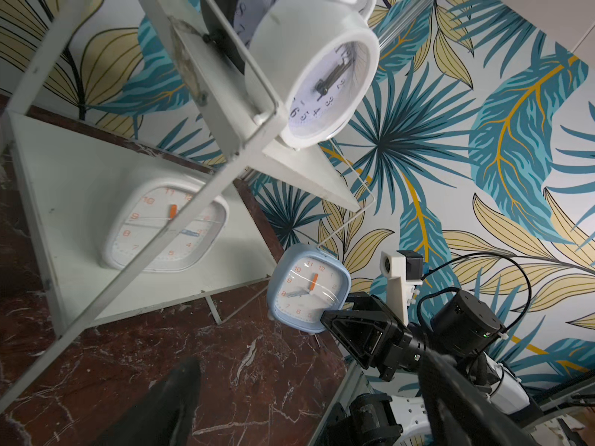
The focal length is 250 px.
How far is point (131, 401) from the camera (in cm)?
30.4
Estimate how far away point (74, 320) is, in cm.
16.4
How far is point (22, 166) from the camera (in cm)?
20.4
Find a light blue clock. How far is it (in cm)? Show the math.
Location: (308, 287)
Edges: (289, 325), (325, 253)
Apparent size = √((325 - 289)² + (325 - 253)²) = 80 px
True size ≈ 9.4 cm
Depth = focal length · true size / apparent size = 250 · 9.4 / 80 = 29.4 cm
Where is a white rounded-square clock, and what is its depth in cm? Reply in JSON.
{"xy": [155, 192], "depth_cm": 19.6}
